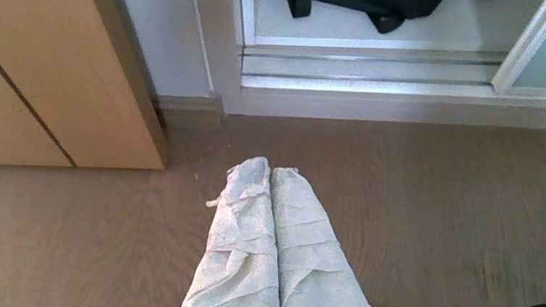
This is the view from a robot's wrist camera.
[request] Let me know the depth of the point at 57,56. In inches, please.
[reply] About 21.1in.
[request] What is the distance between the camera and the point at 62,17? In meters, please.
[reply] 0.482m or so.
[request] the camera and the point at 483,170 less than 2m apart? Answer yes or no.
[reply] yes
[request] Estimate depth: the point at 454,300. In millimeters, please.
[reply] Roughly 712mm from the viewpoint.
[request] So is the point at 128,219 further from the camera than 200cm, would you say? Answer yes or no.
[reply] no
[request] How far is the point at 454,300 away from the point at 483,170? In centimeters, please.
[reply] Around 23.5cm, point to point.
